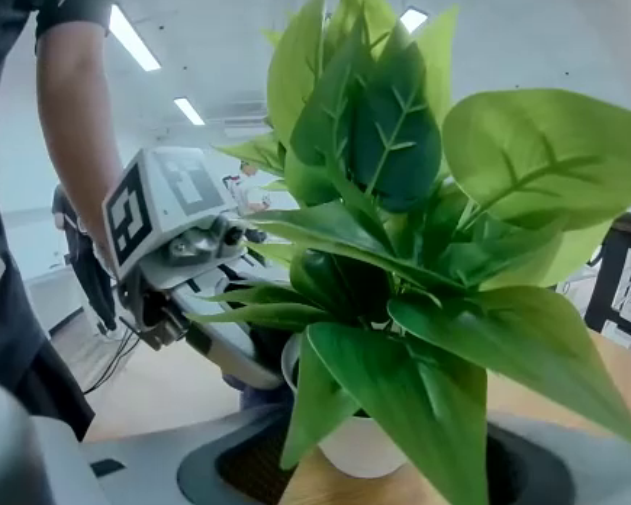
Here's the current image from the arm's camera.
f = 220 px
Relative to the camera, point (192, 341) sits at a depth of 144 mm.
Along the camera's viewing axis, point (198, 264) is 163 mm out.
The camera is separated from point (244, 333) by 145 mm.
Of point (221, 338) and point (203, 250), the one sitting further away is point (203, 250).
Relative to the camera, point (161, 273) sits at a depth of 141 mm.
